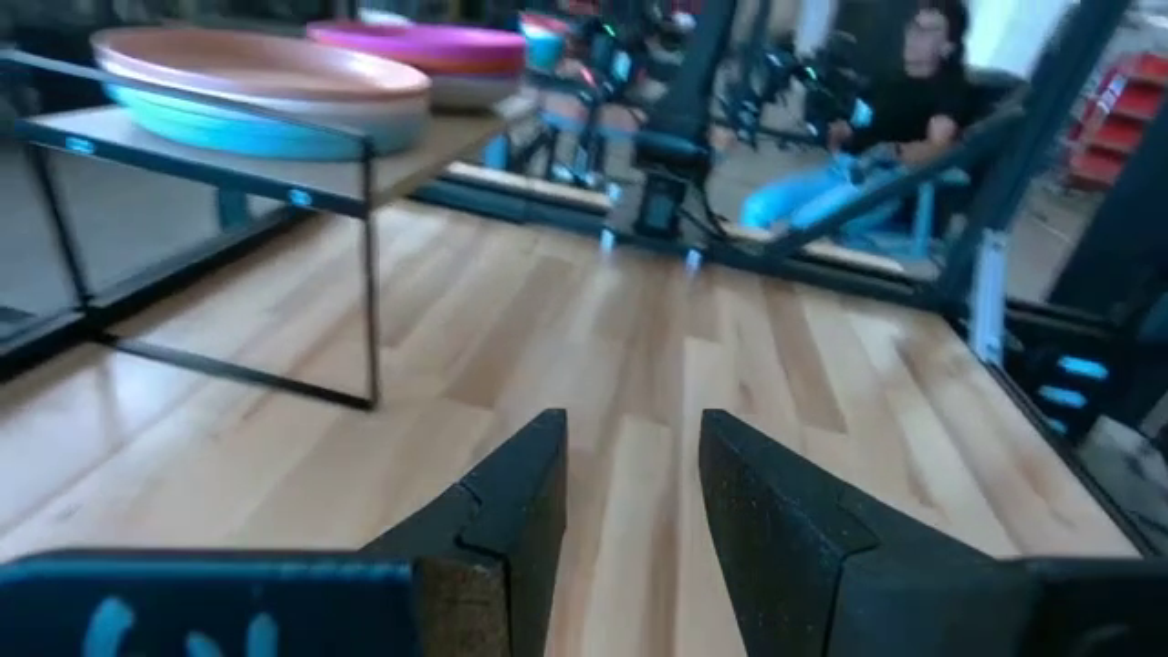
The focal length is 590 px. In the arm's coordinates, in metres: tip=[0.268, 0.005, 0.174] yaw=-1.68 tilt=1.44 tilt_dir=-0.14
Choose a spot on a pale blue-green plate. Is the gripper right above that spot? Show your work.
Pale blue-green plate: at (218, 125)
Going straight down, the gripper lands: below the image
Offset right in the image: about -0.208 m
Offset up in the image: about 0.241 m
Image right, in the arm's axes = (cos(yaw), sin(yaw)) = (cos(-1.68), sin(-1.68)) = (-0.109, -0.994)
Image up, in the arm's axes = (-sin(yaw), cos(yaw)) = (0.994, -0.109)
Move = offset right * image right + offset up * image up = -0.208 * (-0.109, -0.994) + 0.241 * (0.994, -0.109) = (0.262, 0.180) m
New position = tip + move = (0.268, 0.005) + (0.262, 0.180) = (0.530, 0.185) m
Distance to move = sqrt(0.262^2 + 0.180^2) = 0.318 m
Lined up (within 0.02 m)? 0.318 >= 0.02, so no
